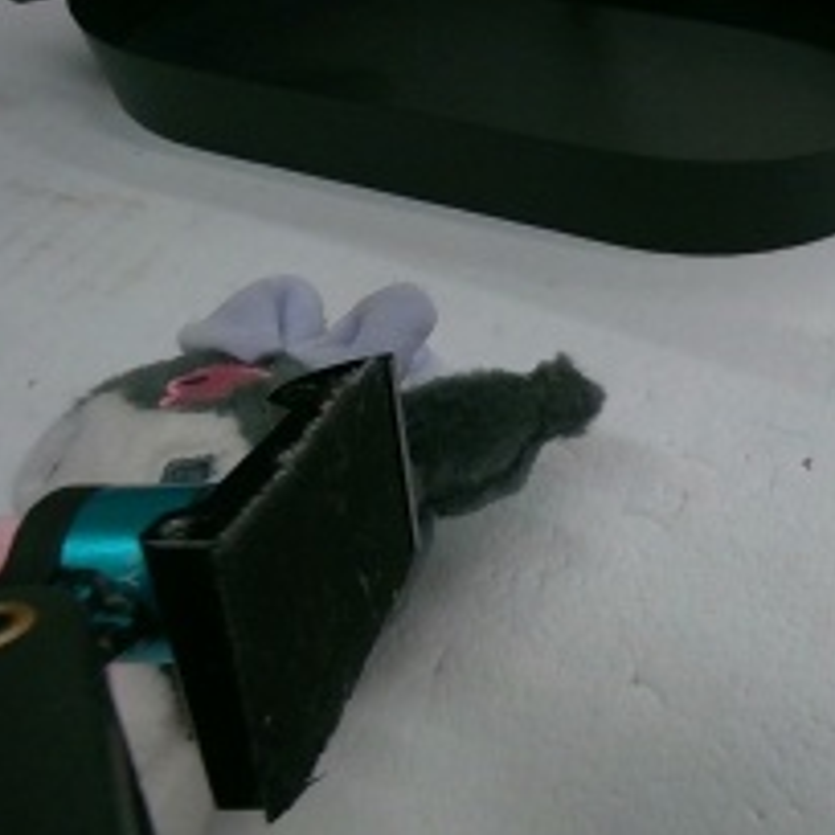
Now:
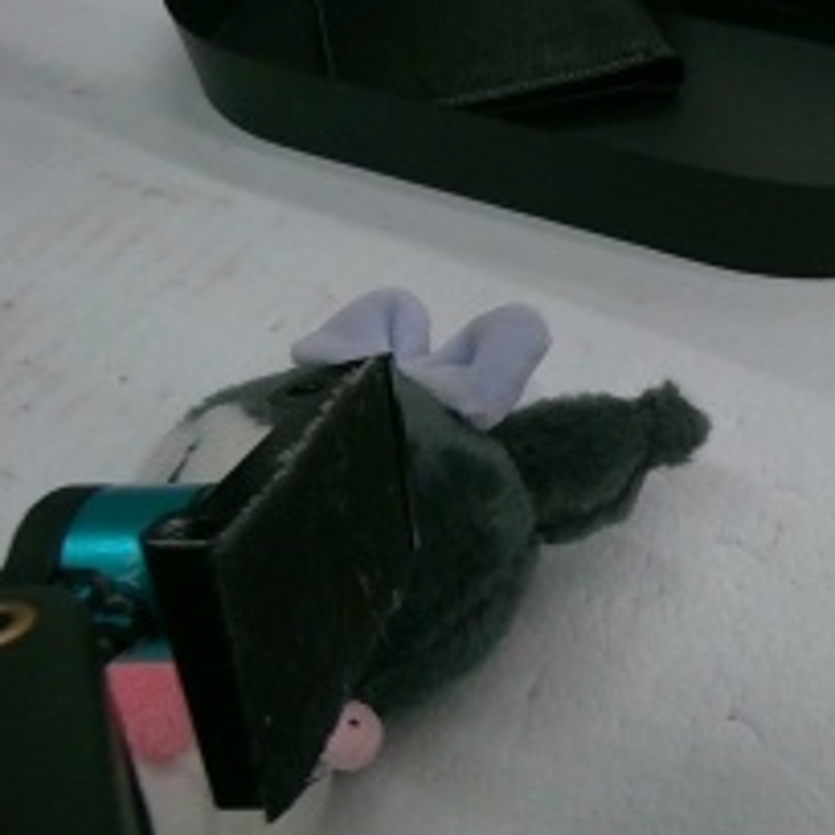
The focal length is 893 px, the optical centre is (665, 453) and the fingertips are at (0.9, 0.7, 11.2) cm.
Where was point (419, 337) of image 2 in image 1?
[311, 321]
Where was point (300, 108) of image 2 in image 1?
[210, 109]
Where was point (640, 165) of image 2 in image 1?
[547, 151]
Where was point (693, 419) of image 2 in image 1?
[586, 390]
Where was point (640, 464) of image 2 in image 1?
[532, 436]
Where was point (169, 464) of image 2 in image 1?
[49, 459]
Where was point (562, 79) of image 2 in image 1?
[471, 70]
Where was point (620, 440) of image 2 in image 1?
[509, 412]
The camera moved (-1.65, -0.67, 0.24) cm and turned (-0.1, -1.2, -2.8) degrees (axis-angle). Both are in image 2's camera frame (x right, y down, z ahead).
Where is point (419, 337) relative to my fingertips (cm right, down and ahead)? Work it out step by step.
In image 1: (311, 321)
Lens distortion: small
Without the rotation = (311, 321) rotated by (0.1, 1.2, 2.8) degrees = (339, 304)
Shift in x = 339 − 419 = -80 px
Pixels from centre = 339 − 665 = -326 px
Depth = (focal length × move right − pixels from centre × move ahead) ÷ shift = (893 × (-1.65) − (-326) × 0.24) ÷ (-80) = (-1473.45 − (-78.24)) ÷ (-80) = -1395.21 ÷ (-80) = 17.4 cm
Right of the camera = (x − centre x) × depth ÷ focal length = (419 − 665) × 17.4 ÷ 893 = -4.8 cm
Down from the camera = (y − centre y) × depth ÷ focal length = (337 − 453) × 17.4 ÷ 893 = -2.3 cm
From the fingertips = (right, down, depth) − fingertips = (-4.8, -2.3, 17.4) − (0.9, 0.7, 11.2) = (-5.7, -3.0, 6.2) cm
Between the fingers? no
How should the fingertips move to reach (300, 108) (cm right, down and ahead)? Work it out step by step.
In image 1: (210, 109)
Lens distortion: small
Without the rotation = (210, 109) rotated by (0.1, 1.2, 2.8) degrees = (250, 90)
Shift in x = 250 − 300 = -50 px
Pixels from centre = 250 − 665 = -415 px
Depth = (focal length × move right − pixels from centre × move ahead) ÷ shift = (893 × (-1.65) − (-415) × 0.24) ÷ (-50) = (-1473.45 − (-99.6)) ÷ (-50) = -1373.85 ÷ (-50) = 27.5 cm
Right of the camera ≈ -11.3 cm
Down from the camera ≈ -10.7 cm
From the fingertips = (right, down, depth) − fingertips = (-11.3, -10.7, 27.5) − (0.9, 0.7, 11.2) = (-12.2, -11.4, 16.3) cm
Between the fingers? no
